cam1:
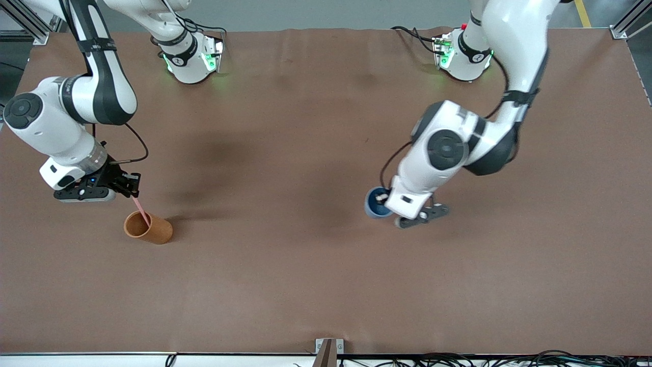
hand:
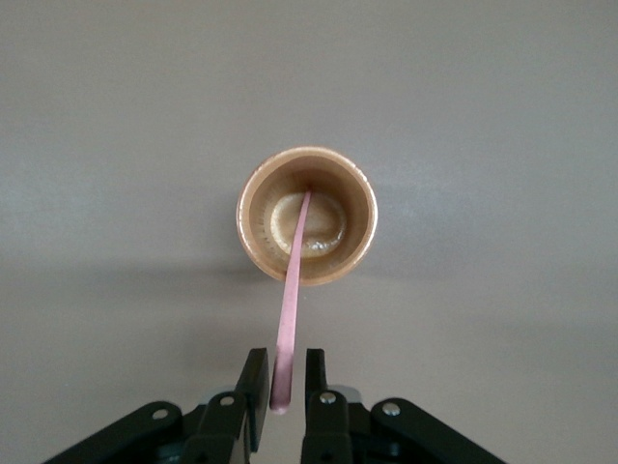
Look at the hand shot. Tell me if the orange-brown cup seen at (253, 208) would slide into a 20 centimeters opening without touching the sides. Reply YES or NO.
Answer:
YES
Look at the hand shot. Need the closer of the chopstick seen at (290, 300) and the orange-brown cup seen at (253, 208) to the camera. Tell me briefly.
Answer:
The chopstick is in front.
